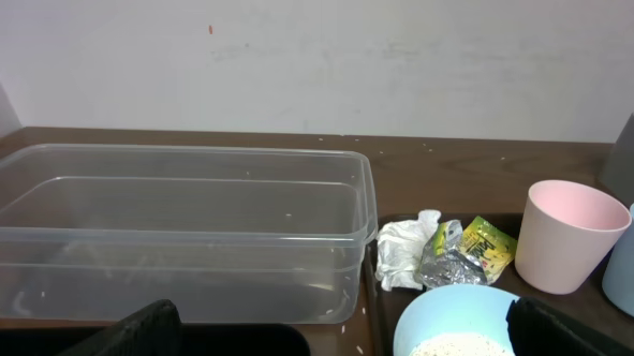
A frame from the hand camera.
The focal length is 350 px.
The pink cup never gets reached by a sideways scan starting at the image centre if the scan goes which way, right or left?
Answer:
left
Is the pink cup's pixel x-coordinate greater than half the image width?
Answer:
yes
